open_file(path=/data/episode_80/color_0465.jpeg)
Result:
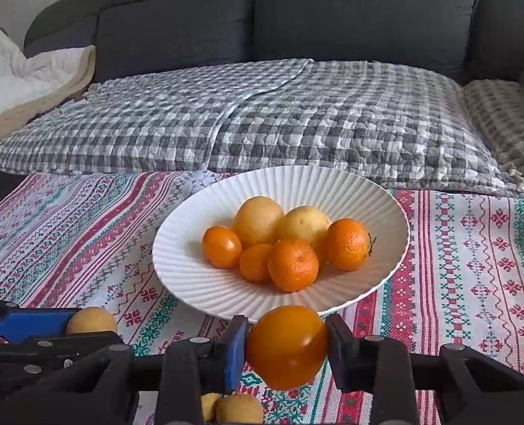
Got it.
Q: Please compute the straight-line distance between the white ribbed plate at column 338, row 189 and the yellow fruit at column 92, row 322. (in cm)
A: About 25.9 centimetres
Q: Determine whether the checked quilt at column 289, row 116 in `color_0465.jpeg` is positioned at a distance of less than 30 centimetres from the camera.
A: No
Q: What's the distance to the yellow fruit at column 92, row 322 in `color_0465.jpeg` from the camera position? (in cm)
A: About 16.5 centimetres
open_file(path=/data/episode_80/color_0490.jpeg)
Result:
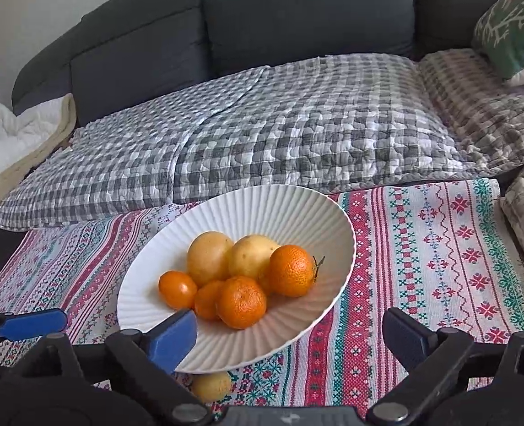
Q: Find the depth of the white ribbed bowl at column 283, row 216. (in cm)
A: About 32.5 centimetres
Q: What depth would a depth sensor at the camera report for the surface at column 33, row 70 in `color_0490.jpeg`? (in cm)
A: About 118.7 centimetres
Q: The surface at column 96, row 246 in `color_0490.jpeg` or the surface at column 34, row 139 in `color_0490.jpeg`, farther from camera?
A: The surface at column 34, row 139 in `color_0490.jpeg`
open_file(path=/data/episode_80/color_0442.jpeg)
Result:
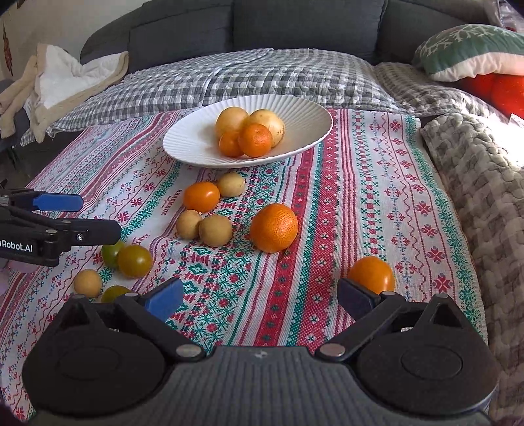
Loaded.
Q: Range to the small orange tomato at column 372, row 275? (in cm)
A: About 13.9 centimetres
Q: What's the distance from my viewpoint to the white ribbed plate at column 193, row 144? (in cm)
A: About 29.3 centimetres
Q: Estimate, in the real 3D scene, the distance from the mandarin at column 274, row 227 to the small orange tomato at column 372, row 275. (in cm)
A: About 7.5 centimetres
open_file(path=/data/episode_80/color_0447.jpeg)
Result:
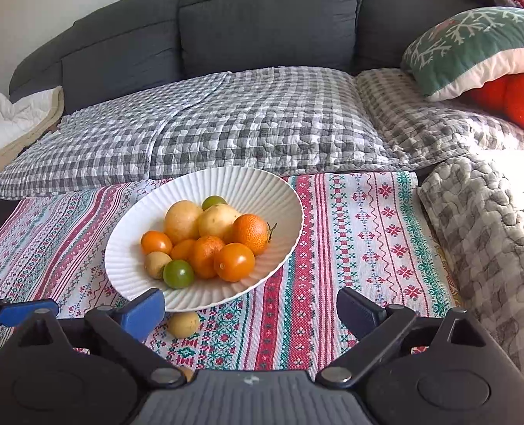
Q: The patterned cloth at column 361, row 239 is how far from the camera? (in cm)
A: About 28.3 centimetres
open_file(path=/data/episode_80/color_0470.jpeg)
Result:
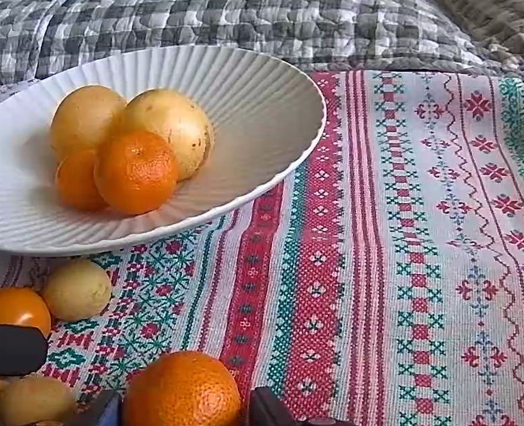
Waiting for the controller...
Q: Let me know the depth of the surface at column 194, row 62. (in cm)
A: About 32.5 centimetres
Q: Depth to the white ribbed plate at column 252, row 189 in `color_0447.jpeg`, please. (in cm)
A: About 33.8 centimetres
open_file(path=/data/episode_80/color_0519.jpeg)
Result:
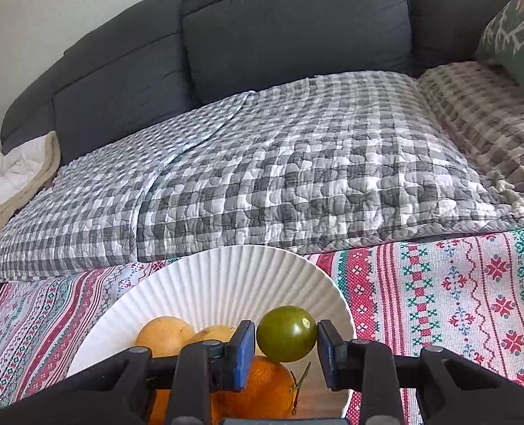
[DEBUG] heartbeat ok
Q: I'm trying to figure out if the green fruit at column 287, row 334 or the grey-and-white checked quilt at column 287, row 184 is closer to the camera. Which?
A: The green fruit
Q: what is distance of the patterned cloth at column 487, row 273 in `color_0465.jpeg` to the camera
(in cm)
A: About 26.4 centimetres
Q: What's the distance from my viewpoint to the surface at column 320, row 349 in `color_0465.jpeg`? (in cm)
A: About 11.9 centimetres
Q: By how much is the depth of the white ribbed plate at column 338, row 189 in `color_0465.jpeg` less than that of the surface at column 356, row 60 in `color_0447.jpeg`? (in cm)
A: 36.9 centimetres
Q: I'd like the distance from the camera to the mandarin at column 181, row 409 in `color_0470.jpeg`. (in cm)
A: About 13.2 centimetres
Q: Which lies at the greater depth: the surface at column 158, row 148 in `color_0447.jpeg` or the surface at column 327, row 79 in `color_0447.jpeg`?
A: The surface at column 327, row 79 in `color_0447.jpeg`
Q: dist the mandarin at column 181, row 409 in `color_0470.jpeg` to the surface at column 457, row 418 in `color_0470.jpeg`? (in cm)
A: About 9.2 centimetres
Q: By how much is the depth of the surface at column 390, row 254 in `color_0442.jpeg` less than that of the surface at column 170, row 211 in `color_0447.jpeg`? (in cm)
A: 12.2 centimetres
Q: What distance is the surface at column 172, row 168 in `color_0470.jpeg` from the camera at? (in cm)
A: About 22.3 centimetres
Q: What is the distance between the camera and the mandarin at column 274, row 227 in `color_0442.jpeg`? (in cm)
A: About 17.3 centimetres
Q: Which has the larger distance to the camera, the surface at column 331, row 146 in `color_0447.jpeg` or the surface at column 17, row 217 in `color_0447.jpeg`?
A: The surface at column 17, row 217 in `color_0447.jpeg`
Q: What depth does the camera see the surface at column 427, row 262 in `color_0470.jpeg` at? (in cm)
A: About 20.4 centimetres
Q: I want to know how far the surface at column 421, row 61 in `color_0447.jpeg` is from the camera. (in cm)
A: About 39.6 centimetres
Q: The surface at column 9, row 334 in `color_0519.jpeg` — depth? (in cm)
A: About 35.3 centimetres
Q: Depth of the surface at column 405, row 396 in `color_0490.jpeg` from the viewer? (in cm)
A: About 5.7 centimetres
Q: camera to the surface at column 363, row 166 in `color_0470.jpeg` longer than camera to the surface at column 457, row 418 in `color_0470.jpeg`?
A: Yes
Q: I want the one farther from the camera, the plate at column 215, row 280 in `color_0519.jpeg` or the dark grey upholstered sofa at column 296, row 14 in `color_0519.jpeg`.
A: The dark grey upholstered sofa
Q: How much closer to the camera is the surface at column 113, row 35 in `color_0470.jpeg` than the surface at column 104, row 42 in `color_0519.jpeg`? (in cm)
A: 50.9 centimetres
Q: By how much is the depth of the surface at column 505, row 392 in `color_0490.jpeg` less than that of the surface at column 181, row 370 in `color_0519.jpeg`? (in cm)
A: 2.6 centimetres
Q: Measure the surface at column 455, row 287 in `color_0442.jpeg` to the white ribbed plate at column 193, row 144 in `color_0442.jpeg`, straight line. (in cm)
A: About 31.9 centimetres
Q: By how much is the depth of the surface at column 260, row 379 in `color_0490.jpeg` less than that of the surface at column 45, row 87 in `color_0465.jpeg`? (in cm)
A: 84.7 centimetres
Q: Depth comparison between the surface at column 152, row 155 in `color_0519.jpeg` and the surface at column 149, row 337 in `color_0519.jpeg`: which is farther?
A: The surface at column 152, row 155 in `color_0519.jpeg`
